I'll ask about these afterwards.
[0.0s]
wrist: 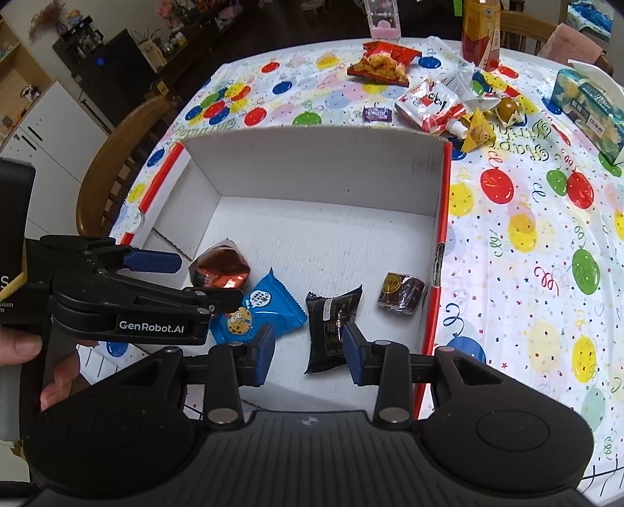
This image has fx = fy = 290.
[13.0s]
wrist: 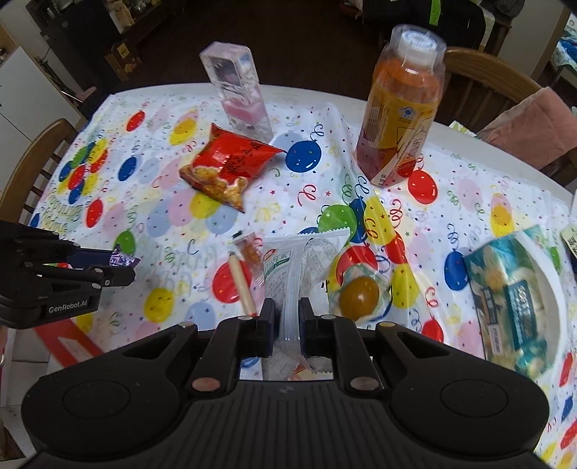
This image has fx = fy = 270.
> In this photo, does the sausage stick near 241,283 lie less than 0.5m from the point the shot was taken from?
yes
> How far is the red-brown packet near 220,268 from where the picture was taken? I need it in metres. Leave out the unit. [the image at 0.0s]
0.25
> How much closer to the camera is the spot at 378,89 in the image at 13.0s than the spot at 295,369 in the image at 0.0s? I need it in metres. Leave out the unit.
0.06
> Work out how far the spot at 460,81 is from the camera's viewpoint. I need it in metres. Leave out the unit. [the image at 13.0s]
0.44
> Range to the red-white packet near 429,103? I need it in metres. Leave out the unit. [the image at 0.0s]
0.31
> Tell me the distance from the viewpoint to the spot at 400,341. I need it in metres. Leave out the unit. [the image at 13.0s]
0.07
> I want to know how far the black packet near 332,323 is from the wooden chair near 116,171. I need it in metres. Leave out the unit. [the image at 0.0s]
0.66
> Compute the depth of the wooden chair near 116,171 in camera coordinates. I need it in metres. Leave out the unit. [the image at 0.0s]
0.58
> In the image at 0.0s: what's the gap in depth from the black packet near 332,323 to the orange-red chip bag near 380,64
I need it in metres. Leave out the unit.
0.13
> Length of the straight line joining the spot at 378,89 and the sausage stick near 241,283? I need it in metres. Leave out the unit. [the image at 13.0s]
0.23
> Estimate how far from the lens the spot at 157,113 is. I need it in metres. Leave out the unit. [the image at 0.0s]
0.63
